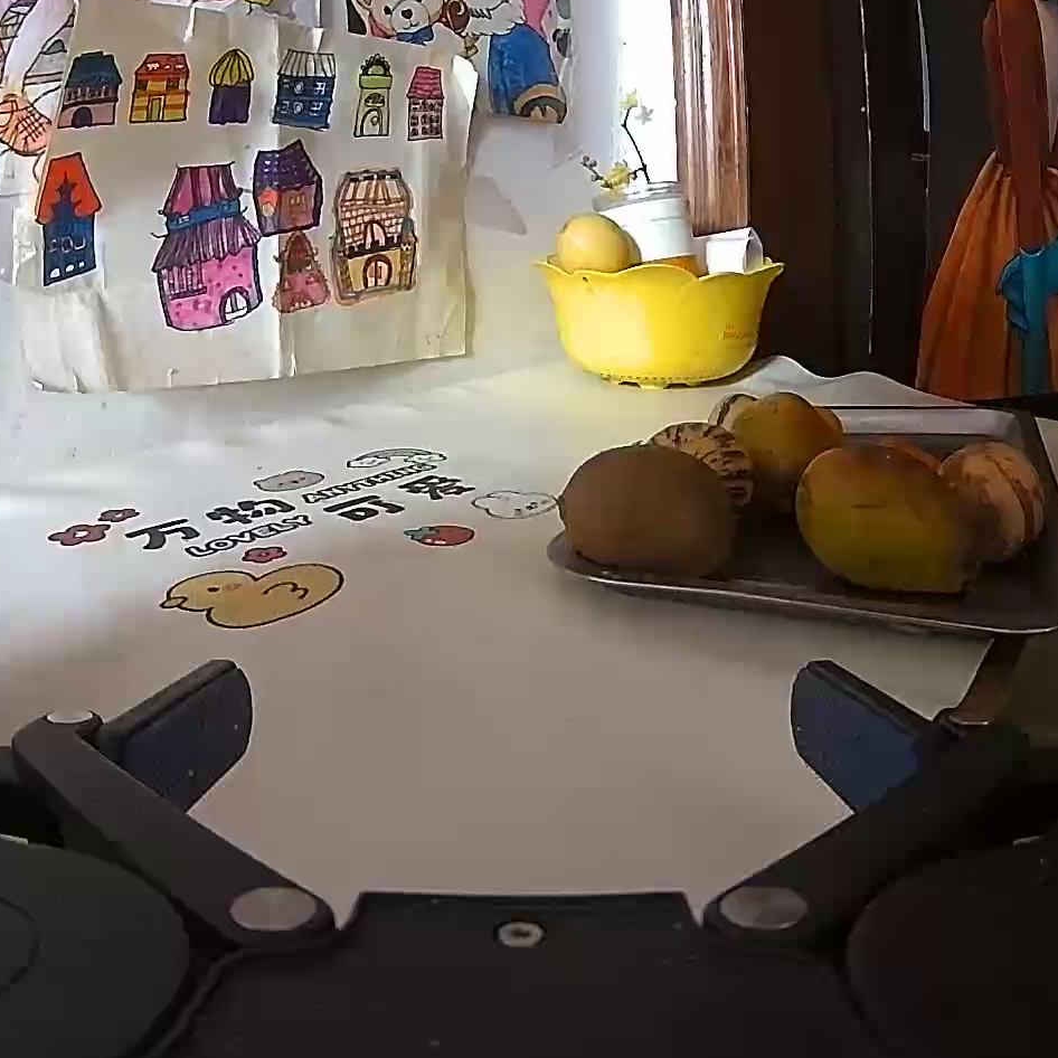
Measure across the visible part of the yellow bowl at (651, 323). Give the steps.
Real span ≈ 16.2 cm
Edges: (557, 322), (757, 325)
Span in the image = √((757 - 557)² + (325 - 322)²) = 200 px
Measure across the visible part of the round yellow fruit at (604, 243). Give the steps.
Real span ≈ 6.0 cm
Edges: (556, 243), (634, 243)
Span in the image = 634 - 556 = 78 px
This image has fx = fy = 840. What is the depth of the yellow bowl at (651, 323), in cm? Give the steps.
Distance = focal length × real span / span in the image = 840 × 16.2 / 200 = 68.0 cm
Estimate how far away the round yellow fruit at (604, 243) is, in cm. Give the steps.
Distance = focal length × real span / span in the image = 840 × 6.0 / 78 = 64.6 cm
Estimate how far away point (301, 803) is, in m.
0.190
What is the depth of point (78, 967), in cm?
4.4
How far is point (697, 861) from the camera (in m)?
0.168
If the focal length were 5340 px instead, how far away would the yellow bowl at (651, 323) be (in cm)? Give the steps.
Distance = focal length × real span / span in the image = 5340 × 16.2 / 200 = 432.5 cm
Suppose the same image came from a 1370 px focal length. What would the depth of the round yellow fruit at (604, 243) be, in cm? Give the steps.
Distance = focal length × real span / span in the image = 1370 × 6.0 / 78 = 105.4 cm
